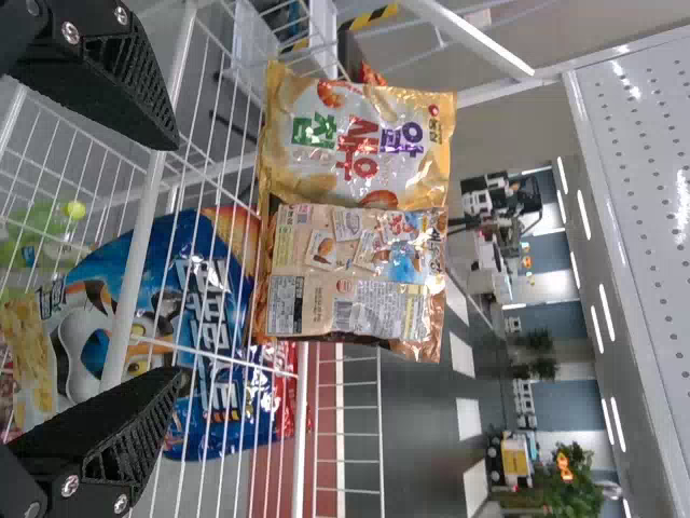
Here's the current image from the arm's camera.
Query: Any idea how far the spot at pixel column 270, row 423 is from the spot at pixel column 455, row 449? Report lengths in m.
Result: 4.98 m
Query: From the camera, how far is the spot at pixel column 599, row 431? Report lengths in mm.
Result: 6479 mm
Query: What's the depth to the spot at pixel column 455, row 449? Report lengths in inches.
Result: 190 in
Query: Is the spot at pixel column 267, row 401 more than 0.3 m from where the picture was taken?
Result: yes
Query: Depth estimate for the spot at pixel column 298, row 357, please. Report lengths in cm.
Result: 51 cm
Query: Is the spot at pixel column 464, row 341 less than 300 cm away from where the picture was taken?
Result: no
